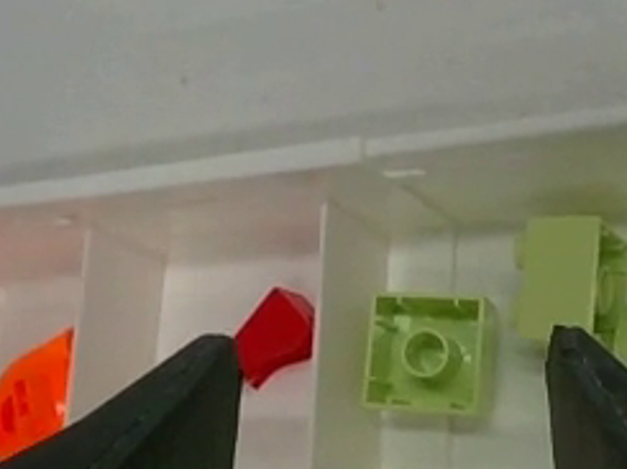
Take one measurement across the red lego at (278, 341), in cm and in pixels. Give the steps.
Real size ≈ 1.9 cm
Opposite edges: (258, 305), (289, 361)
Apparent size = √((289 - 258)² + (361 - 305)²) = 64 px
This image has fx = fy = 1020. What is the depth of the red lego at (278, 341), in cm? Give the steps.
Depth = focal length × real size / apparent size = 1020 × 1.9 / 64 = 30.3 cm
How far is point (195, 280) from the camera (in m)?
0.337
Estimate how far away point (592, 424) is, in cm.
10.7
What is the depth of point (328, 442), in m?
0.265
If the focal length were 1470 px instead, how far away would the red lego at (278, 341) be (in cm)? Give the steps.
Depth = focal length × real size / apparent size = 1470 × 1.9 / 64 = 43.6 cm
